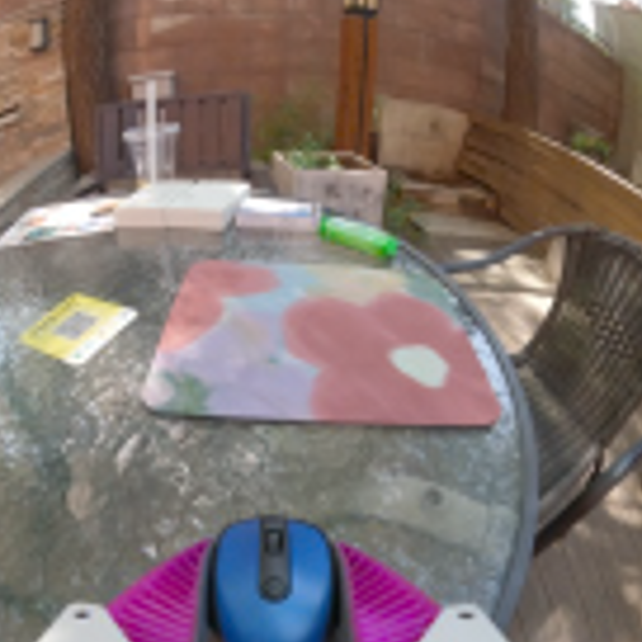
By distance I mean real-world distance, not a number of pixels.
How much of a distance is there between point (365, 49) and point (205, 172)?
1355 millimetres

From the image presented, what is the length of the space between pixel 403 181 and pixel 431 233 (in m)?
0.633

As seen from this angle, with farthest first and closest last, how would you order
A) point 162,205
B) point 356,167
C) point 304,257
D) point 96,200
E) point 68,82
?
point 68,82, point 356,167, point 96,200, point 162,205, point 304,257

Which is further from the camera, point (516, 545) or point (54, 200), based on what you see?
point (54, 200)

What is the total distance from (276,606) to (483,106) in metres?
4.182

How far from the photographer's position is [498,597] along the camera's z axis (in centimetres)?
16.9

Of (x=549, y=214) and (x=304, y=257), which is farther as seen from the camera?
(x=549, y=214)

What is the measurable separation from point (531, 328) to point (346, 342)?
1.796 metres

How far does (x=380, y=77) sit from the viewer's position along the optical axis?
3021mm

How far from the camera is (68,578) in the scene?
0.486ft

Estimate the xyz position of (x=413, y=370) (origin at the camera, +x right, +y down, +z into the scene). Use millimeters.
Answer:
(70, 36, 308)

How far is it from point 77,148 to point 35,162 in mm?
355

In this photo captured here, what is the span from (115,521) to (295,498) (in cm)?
10.0

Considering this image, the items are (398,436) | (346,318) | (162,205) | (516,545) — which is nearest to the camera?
(516,545)

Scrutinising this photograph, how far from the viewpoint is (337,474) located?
0.744 feet

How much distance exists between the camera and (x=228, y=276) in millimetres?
393

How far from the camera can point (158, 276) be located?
0.388 meters

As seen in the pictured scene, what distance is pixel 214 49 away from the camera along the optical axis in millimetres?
2640

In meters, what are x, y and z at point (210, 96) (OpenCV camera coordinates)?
(-0.301, -0.692, 1.078)

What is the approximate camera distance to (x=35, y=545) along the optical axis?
6.20 inches

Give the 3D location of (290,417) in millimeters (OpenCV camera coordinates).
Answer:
(-19, 61, 256)

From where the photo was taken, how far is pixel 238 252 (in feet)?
1.433
